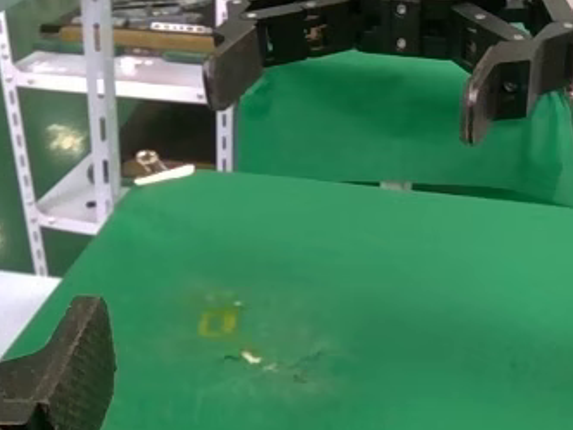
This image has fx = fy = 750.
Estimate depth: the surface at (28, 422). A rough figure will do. About 11 centimeters from the camera.
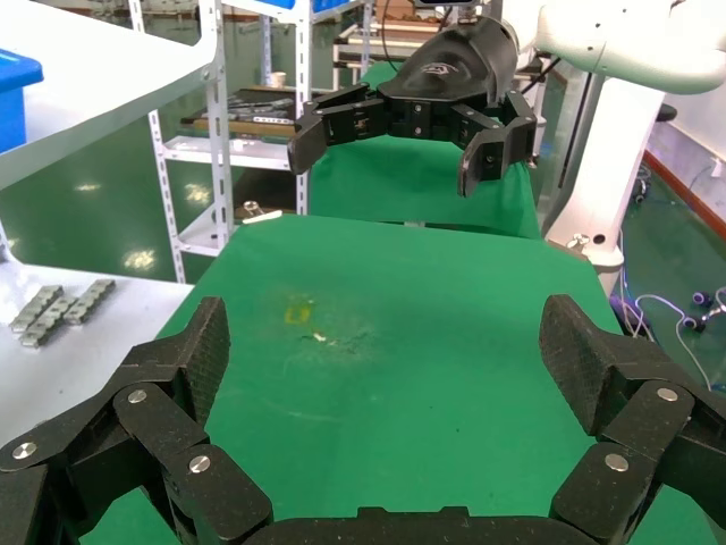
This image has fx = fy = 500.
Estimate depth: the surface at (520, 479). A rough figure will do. About 45 centimeters from the camera.
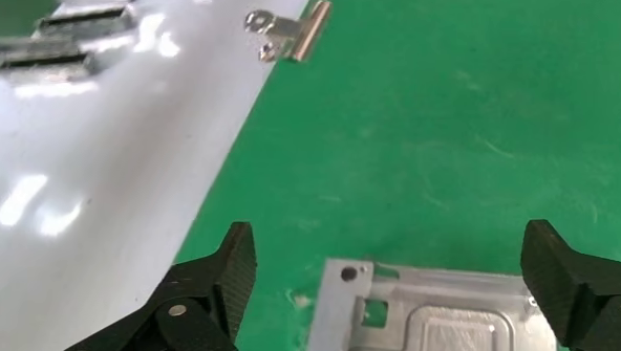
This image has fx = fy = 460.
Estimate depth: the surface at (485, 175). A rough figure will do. About 25 centimeters from the camera.
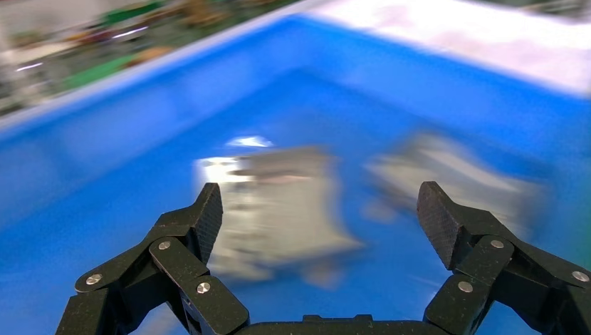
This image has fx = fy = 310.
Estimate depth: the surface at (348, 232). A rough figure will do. About 26 centimeters from the camera.
